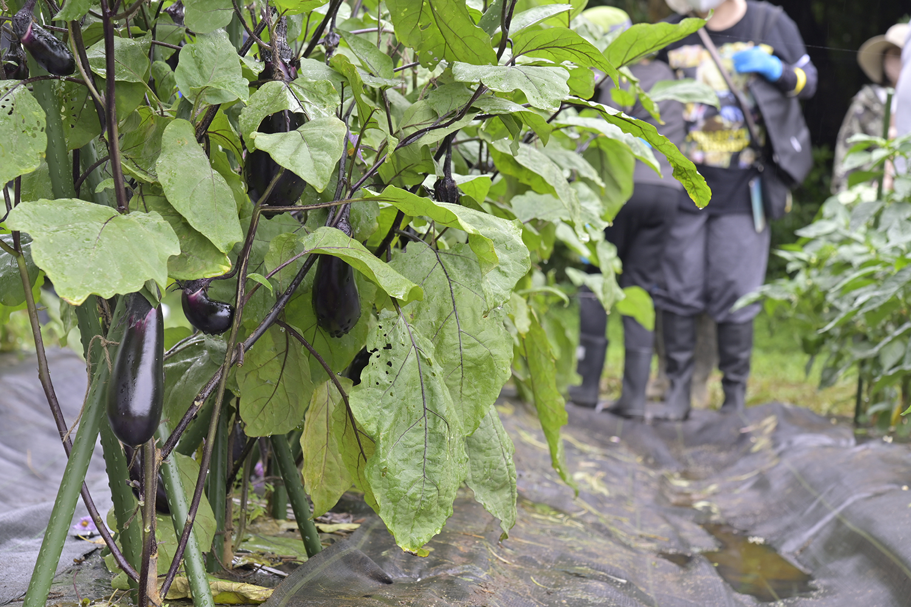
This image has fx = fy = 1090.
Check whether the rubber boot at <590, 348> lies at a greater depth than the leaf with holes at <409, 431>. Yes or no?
yes

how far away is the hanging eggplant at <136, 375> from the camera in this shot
Roughly 1089 mm from the viewpoint.

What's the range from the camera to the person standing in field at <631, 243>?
3175 mm.

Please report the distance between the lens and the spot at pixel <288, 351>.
Maybe 1219 mm.

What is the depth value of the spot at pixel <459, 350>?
I'd say 1196 mm.

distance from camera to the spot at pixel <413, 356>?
Its depth is about 1174 mm.

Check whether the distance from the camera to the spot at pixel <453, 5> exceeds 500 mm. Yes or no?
yes

